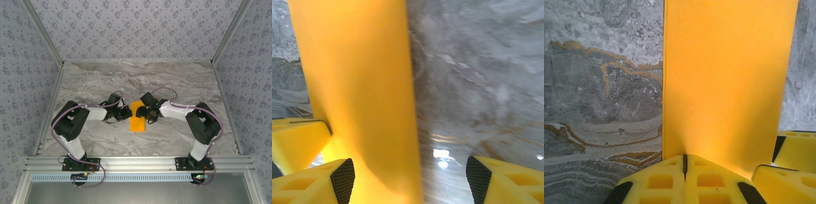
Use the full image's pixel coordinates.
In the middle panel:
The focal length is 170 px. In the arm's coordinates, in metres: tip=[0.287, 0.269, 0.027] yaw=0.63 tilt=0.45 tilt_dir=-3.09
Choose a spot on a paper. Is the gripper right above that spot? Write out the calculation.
Paper: pixel (357, 85)
Spot straight below the gripper: (417, 154)
Offset right in the image ≈ -0.039 m
Offset up in the image ≈ 0.043 m
Image right, in the arm's axes = (cos(yaw), sin(yaw)) = (cos(0.63), sin(0.63)) = (0.808, 0.589)
Image up, in the arm's axes = (-sin(yaw), cos(yaw)) = (-0.589, 0.808)
Move = offset right × image right + offset up × image up = -0.039 × (0.808, 0.589) + 0.043 × (-0.589, 0.808) = (-0.057, 0.012) m
Target = tip + move = (0.287, 0.269) + (-0.057, 0.012) = (0.230, 0.281) m
Distance to move = √((-0.057)² + 0.012²) = 0.058 m
Lined up (within 0.02 m)? 0.058 ≥ 0.02, so no
